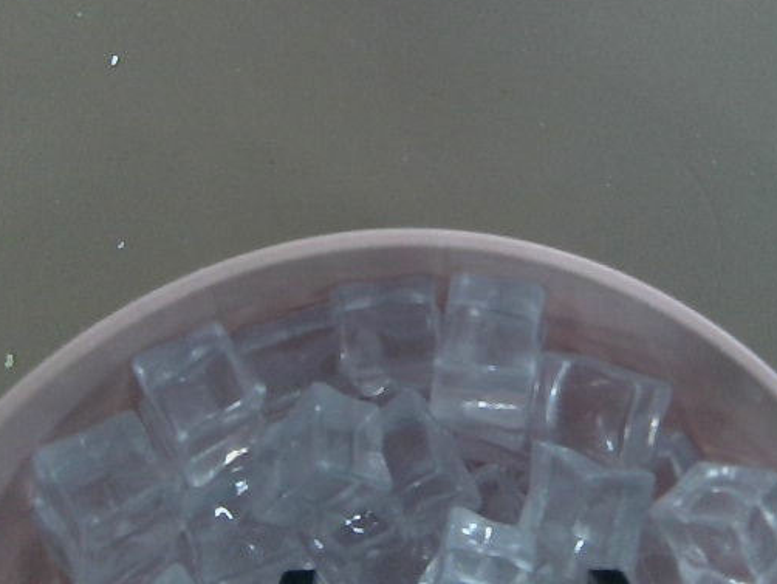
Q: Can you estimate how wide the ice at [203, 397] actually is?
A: 22 mm
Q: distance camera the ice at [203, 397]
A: 144 mm
